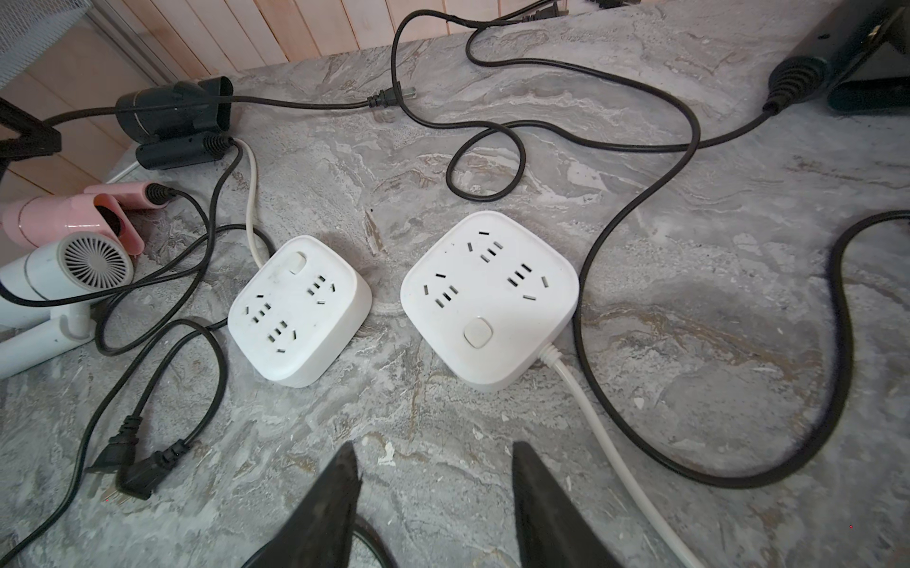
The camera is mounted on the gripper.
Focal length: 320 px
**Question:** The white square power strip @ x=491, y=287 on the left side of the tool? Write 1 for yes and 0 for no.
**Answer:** 0

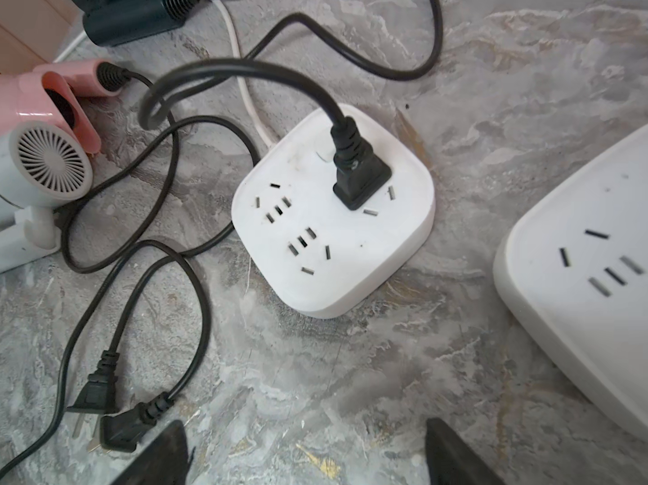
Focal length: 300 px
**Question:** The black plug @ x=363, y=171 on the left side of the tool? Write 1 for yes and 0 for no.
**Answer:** 0

